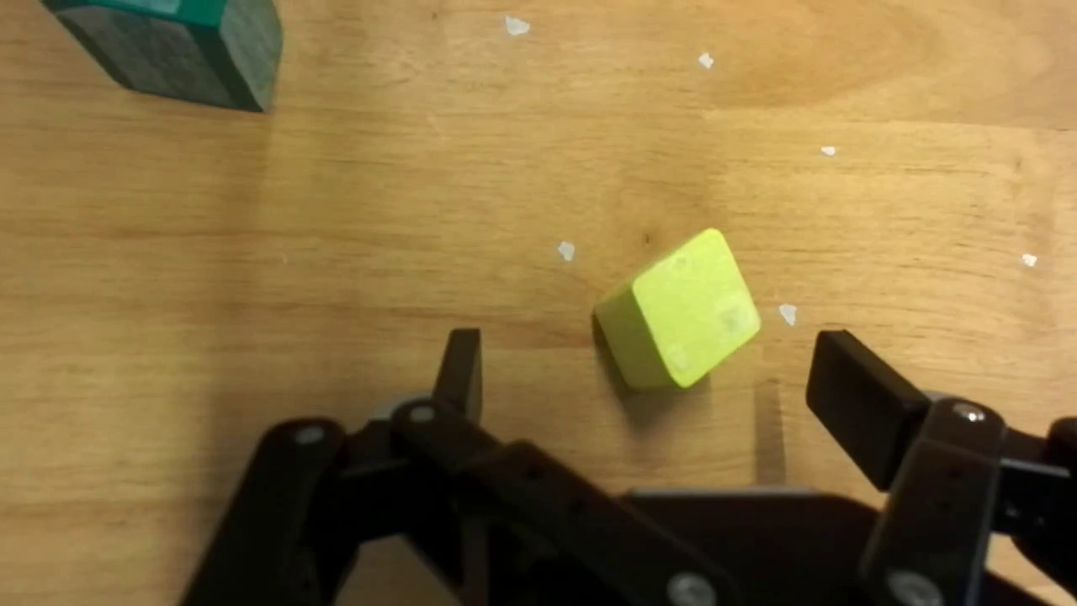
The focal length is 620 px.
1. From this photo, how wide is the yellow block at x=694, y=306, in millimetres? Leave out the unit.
40
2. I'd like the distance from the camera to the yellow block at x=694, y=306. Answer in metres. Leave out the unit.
0.146
